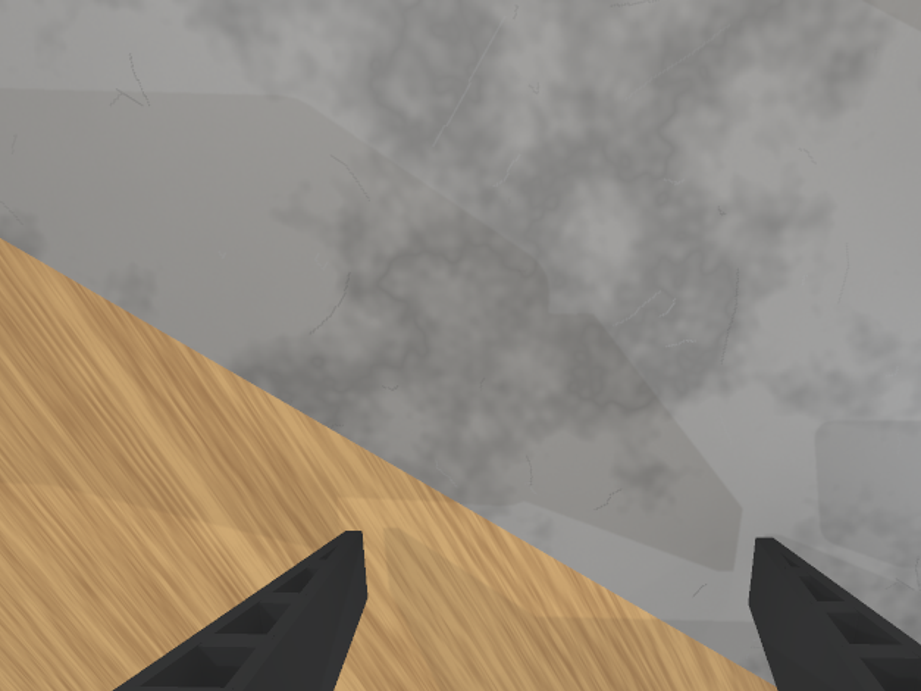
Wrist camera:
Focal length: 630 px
Exercise: find the lateral displacement from the fingertips to point [213, 456]. Report lengths in centimeters. Count right as positive. -8.3
In the camera on the hand, point [660, 374] is how much up or down from the gripper center line? Report lengths in centimeters. Count down as positive. -4.5
Figure out the three-component gripper-frame offset to point [625, 165]. Report lengths in centimeters. Count right and down and forward as positive. +1.3, -9.0, +0.6
Sideways distance, fingertips to point [660, 374]? Report lengths in centimeters. Use signs: + is right. +2.3
How far away along the pointing direction is point [660, 374] from the gripper fingertips? Report lengths in centimeters. 0.7
